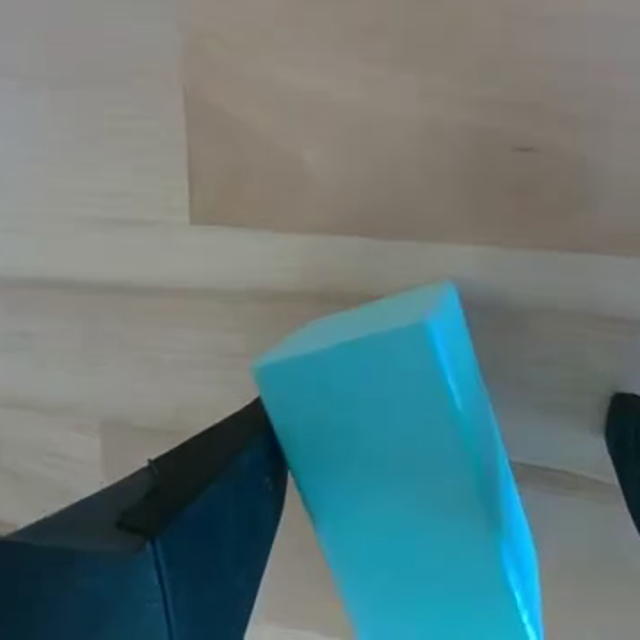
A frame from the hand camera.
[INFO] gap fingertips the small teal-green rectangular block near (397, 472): 2.3 cm.
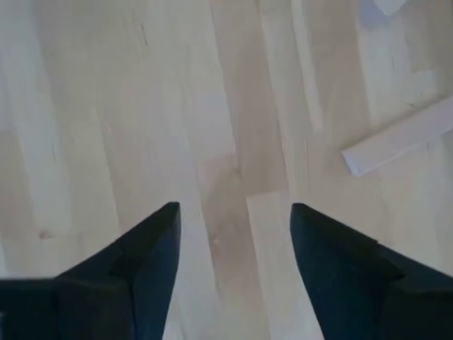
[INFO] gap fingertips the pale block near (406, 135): 28.6 cm.
